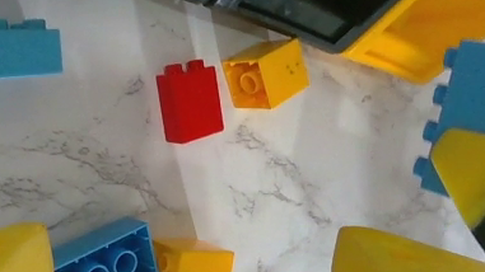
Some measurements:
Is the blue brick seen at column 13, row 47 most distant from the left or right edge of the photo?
Right
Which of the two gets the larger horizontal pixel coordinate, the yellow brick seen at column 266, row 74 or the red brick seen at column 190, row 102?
The yellow brick
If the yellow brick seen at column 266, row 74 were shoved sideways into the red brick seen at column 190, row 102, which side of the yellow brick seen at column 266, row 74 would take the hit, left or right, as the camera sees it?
Left
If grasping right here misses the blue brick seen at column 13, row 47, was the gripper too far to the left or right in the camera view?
Right
